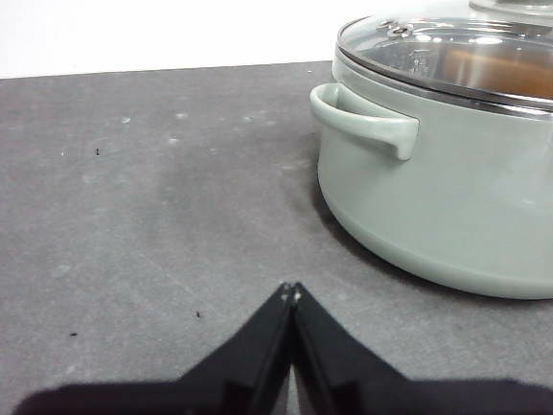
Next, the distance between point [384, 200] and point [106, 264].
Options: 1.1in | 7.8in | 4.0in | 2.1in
7.8in
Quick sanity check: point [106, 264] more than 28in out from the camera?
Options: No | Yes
No
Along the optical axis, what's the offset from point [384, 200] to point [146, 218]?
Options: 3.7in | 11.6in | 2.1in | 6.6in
3.7in
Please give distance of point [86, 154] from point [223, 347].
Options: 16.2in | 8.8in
16.2in
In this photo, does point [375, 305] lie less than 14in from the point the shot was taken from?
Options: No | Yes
Yes
